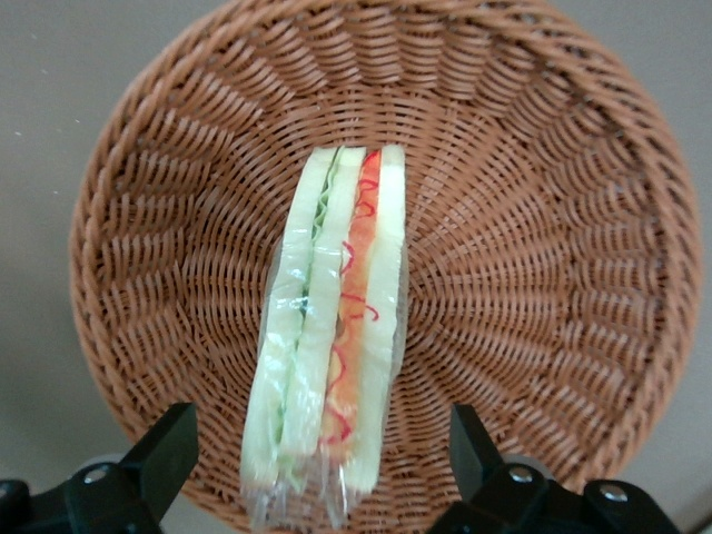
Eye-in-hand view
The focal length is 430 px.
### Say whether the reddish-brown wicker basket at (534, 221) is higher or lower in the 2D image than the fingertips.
Higher.

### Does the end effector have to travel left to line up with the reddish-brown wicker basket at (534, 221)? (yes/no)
No.

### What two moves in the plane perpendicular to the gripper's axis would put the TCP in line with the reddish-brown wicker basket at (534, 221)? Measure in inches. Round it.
right 4, up 3

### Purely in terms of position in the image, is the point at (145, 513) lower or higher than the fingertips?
Lower.

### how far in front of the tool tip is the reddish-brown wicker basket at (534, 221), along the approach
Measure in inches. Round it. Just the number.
3

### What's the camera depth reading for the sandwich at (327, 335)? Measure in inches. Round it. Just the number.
6

